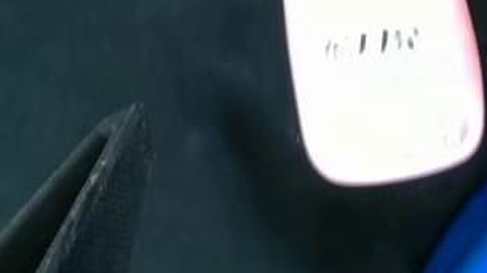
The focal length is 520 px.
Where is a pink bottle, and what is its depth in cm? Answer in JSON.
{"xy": [377, 21], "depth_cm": 13.0}
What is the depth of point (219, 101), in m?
0.167
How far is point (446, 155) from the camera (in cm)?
14.8
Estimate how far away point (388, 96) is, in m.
0.137
